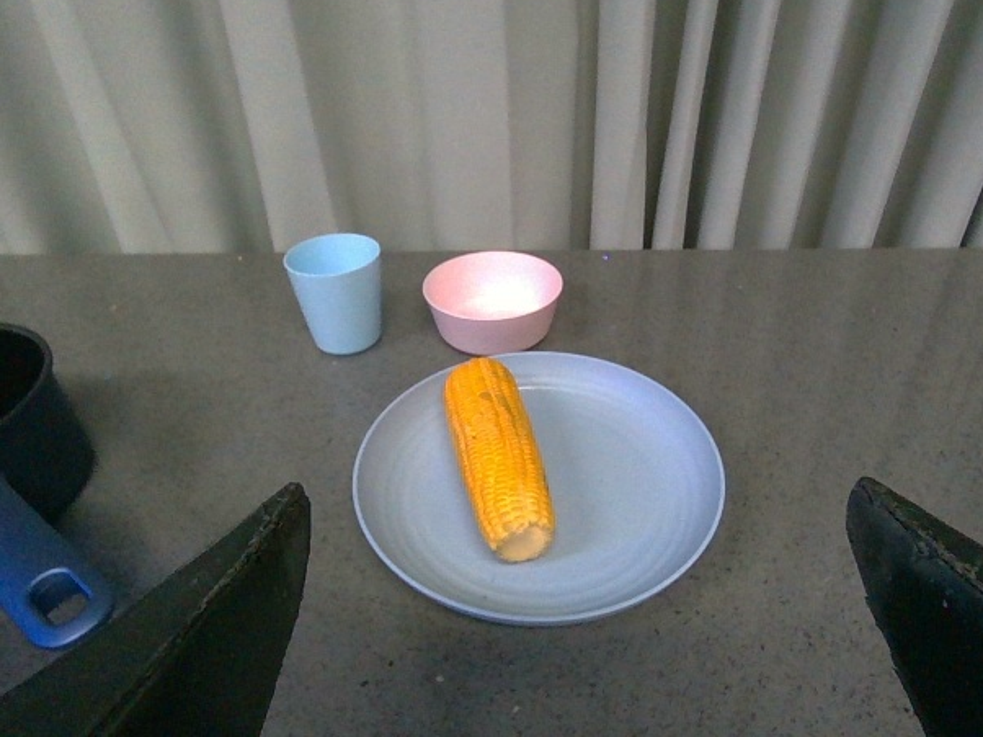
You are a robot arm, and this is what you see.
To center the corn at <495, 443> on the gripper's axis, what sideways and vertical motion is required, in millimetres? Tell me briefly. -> The gripper should go 25 mm left and 164 mm down.
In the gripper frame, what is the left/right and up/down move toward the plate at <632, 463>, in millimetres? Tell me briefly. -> Move the gripper 63 mm right and 205 mm down.
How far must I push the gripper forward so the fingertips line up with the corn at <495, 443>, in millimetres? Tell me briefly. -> Around 223 mm to go.
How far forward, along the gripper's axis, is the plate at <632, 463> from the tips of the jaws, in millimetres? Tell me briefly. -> 256 mm ahead.
